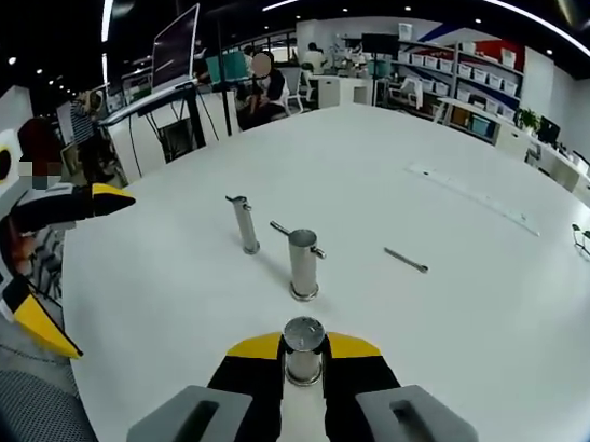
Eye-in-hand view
> Find the depth of the loose cotter pin at (406, 259). A rough figure will do. Don't use digits.
Twenty-one centimetres.
> At what distance from the camera does the bare metal pin at (301, 335) appear? A rough figure will do. Don't use digits.
Ten centimetres.
> what depth is the spot at (407, 251) at
A rough figure will do. Don't use digits.
Twenty-two centimetres.
> Can you measure the bare metal pin at (301, 335) to the loose cotter pin at (406, 259)? A rough figure will do. Don't use digits.
Sixteen centimetres.
> Could you estimate how far the spot at (215, 321) is from the camera? A rough figure will do. Don't use digits.
Seventeen centimetres.
